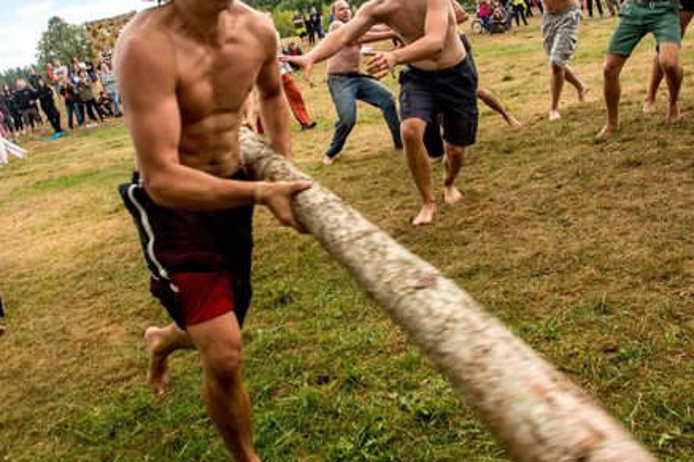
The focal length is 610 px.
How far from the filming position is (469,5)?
5047 centimetres

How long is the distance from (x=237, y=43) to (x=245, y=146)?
1.56ft

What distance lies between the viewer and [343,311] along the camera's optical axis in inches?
164

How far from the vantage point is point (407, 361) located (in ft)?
11.0

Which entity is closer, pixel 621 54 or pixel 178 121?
pixel 178 121

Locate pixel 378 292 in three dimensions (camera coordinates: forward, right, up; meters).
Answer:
(1.62, 0.09, -0.16)

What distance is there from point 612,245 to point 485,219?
1.33 metres

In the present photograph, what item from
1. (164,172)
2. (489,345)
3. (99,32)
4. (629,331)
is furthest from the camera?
(99,32)

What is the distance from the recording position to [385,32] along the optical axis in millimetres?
5503

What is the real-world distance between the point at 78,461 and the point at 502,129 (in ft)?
20.3

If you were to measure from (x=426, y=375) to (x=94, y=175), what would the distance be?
432 inches

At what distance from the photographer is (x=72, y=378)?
4.46 meters

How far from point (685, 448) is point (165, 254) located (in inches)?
85.2

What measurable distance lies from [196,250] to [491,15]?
25479mm

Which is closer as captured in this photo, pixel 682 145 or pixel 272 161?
pixel 272 161

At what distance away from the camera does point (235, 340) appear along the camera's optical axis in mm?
2587

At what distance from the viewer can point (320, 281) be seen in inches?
190

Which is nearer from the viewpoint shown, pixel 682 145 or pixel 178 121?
pixel 178 121

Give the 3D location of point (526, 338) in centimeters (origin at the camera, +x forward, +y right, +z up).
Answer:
(323, 97, -58)

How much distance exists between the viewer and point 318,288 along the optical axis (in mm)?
4699

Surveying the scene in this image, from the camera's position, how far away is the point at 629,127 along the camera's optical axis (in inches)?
252

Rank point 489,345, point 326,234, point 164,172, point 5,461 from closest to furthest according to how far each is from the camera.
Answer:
1. point 489,345
2. point 326,234
3. point 164,172
4. point 5,461

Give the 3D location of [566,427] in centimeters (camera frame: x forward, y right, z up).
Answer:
(108, 39, -35)
